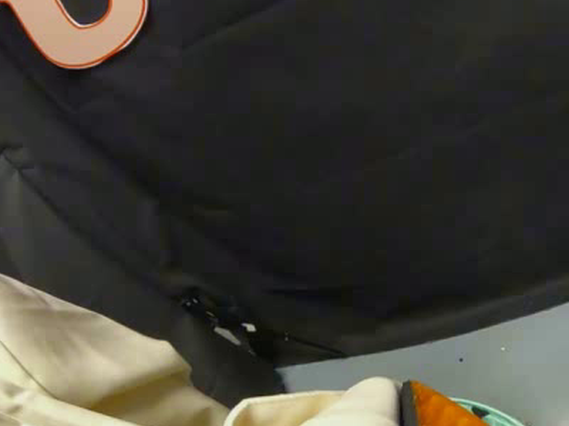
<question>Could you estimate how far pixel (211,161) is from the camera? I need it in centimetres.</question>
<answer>Depth: 86.5 centimetres.</answer>
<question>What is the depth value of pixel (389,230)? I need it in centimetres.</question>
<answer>Pixel (389,230) sits about 90.5 centimetres away.</answer>
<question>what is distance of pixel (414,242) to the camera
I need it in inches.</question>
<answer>It's roughly 35.9 inches from the lens.</answer>
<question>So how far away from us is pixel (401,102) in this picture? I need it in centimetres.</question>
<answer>Its depth is about 74.5 centimetres.</answer>
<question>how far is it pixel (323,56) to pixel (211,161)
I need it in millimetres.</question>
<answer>About 311 millimetres.</answer>
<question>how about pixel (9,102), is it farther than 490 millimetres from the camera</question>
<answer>yes</answer>
